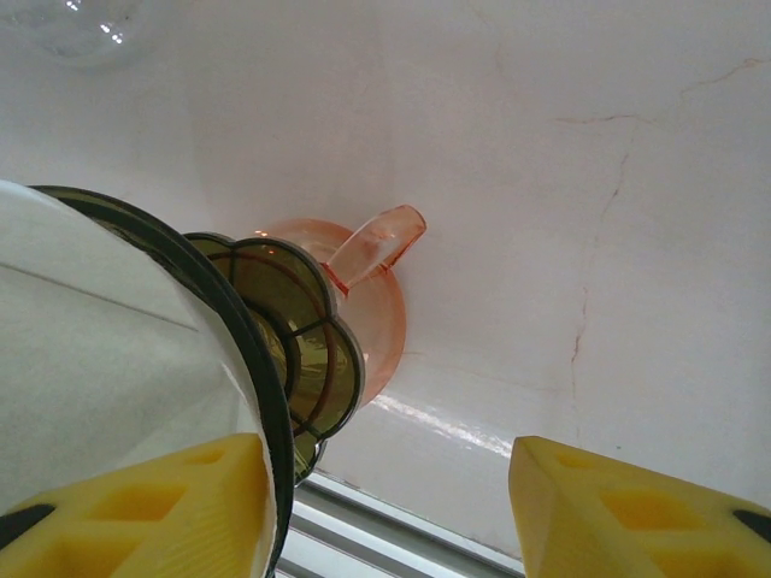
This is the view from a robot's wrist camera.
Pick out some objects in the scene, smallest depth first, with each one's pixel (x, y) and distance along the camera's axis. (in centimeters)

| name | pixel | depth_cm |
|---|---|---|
| clear glass | [359, 264] | 17.7 |
| clear glass | [75, 33] | 26.6 |

